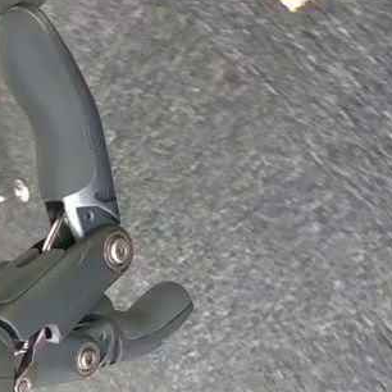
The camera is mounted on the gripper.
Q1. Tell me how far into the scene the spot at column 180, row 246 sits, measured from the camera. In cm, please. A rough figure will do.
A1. 76 cm.

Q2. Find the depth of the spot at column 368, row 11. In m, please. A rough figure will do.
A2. 0.53 m.

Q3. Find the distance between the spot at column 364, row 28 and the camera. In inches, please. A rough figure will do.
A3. 21 in.

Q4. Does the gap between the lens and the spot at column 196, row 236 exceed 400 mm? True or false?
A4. True.

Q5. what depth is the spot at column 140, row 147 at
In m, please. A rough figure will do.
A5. 0.74 m.

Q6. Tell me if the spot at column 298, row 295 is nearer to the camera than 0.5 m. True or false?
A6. False.

